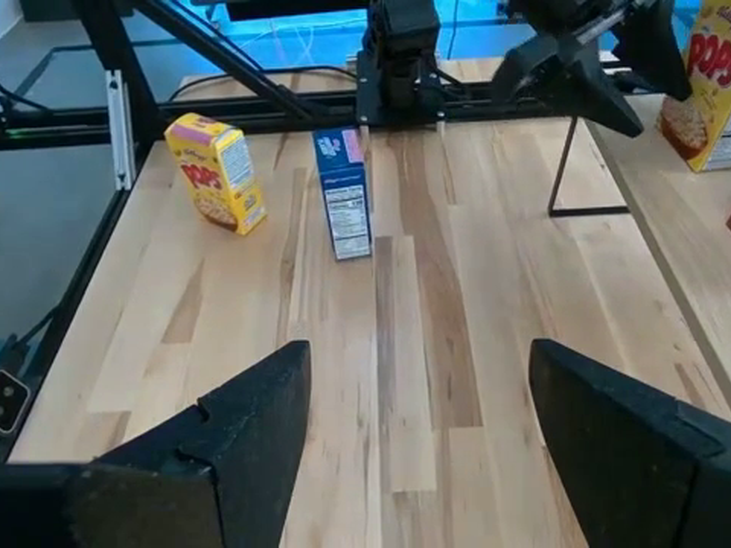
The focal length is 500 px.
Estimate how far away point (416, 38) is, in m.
0.614
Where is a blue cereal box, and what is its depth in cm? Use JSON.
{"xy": [341, 166], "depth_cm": 45.7}
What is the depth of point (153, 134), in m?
0.706
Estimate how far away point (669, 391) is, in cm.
42.6
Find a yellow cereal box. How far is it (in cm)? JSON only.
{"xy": [206, 143], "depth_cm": 49.0}
